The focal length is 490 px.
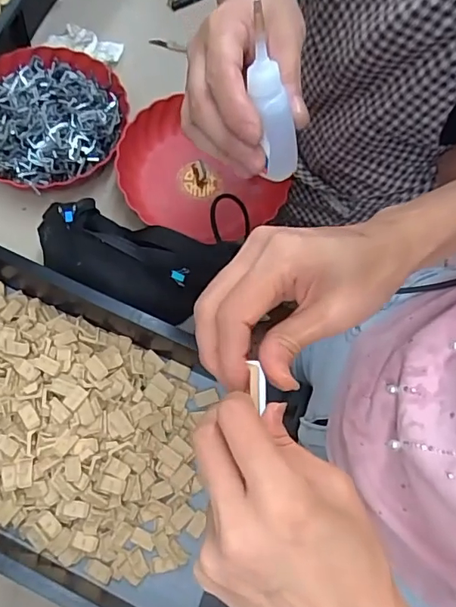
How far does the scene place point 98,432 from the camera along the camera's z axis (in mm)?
542

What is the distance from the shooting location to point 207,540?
0.201 meters

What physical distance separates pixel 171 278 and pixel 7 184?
29.3 cm

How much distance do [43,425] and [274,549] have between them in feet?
1.386

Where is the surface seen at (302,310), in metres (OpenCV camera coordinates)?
(0.037, 0.005, 0.267)

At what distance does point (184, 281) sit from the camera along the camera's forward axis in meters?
0.593

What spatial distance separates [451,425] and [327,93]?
1.343 ft

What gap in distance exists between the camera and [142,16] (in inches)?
34.29

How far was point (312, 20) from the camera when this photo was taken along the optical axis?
1.830ft

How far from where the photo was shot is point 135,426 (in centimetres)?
56.2

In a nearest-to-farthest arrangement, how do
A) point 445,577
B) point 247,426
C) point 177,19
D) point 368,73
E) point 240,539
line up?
point 240,539 < point 247,426 < point 445,577 < point 368,73 < point 177,19

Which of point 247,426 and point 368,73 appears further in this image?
point 368,73

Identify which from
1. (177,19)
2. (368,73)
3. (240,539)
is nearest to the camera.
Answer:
(240,539)

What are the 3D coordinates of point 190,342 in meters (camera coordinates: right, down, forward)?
(-0.048, 0.048, 0.573)

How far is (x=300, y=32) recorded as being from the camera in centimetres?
31.7

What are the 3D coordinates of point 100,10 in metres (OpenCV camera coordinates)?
(-0.228, -0.504, 0.855)

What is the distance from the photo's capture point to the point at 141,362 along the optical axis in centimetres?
59.2

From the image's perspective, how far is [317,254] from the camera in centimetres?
25.0

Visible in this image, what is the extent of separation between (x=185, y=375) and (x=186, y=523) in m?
0.180

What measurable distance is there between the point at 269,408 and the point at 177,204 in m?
0.554

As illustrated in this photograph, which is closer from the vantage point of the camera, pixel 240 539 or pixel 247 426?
pixel 240 539

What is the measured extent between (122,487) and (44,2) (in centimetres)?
80.6

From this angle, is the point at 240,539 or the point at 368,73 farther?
the point at 368,73
